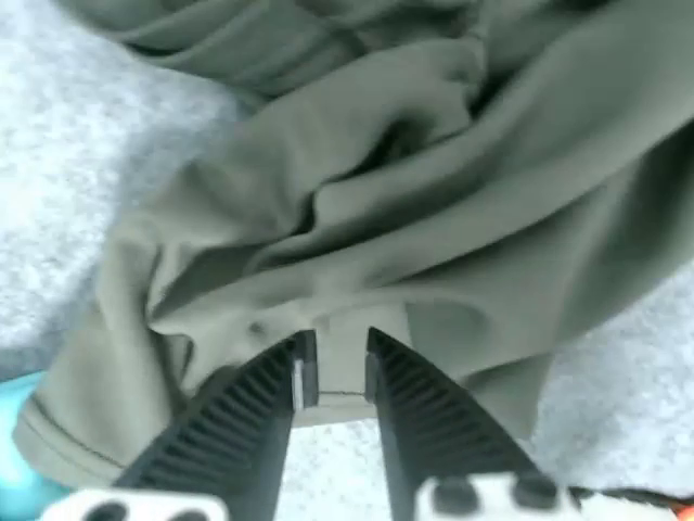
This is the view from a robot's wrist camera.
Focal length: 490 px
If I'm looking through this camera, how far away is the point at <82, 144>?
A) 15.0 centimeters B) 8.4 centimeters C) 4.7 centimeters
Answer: A)
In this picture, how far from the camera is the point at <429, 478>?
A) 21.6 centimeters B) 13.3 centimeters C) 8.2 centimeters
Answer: C)
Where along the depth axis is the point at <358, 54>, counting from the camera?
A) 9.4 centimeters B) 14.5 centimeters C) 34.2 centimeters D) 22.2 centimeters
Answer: B)
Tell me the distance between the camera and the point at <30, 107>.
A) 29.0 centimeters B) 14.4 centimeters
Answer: B)
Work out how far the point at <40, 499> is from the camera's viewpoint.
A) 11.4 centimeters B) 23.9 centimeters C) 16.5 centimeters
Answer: C)
